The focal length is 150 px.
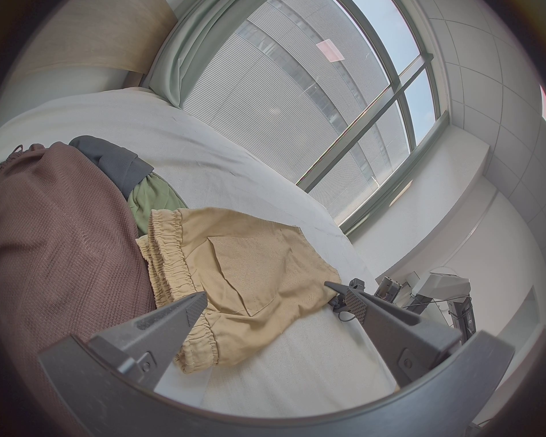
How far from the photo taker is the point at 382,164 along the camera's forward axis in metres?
1.604

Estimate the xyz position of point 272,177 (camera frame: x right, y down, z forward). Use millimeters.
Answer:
(-6, -264, 932)

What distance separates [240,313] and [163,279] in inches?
3.32

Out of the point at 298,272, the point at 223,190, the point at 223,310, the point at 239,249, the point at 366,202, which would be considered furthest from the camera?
the point at 366,202

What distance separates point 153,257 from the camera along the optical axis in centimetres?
11.9

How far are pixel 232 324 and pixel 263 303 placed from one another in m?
0.057

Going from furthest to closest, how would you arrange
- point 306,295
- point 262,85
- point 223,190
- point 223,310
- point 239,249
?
point 262,85 > point 223,190 > point 306,295 > point 239,249 > point 223,310

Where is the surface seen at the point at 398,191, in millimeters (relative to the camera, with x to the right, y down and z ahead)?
(1756, -384, 1676)

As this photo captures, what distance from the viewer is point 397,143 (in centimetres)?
144.1

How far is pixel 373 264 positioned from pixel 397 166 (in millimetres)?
1420

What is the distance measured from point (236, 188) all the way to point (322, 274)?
370 millimetres

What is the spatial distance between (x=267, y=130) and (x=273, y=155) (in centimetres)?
22.6

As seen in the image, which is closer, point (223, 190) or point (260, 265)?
point (260, 265)

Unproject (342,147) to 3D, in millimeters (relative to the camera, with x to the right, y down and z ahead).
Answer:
(676, -693, 1290)

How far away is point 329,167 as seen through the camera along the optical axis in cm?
138.7

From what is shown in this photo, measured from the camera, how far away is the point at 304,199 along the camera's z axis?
1.120 m

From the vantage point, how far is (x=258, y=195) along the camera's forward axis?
21.36 inches

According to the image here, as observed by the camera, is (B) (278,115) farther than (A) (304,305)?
Yes

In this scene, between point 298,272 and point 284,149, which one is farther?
point 284,149

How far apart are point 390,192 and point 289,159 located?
4.904 feet

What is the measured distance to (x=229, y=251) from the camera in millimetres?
213

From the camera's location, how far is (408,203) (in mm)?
1579

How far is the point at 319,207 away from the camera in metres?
1.369
